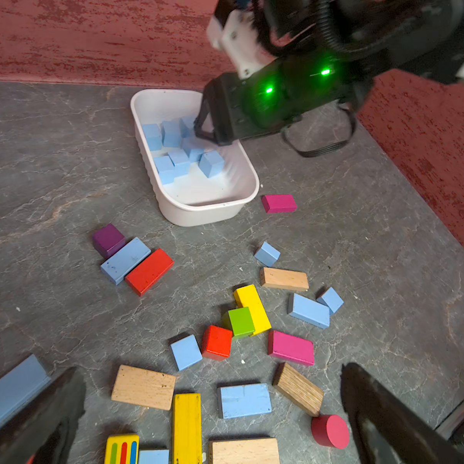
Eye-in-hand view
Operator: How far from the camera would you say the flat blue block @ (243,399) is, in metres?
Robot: roughly 0.299 m
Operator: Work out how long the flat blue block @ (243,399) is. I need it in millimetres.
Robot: roughly 60 mm
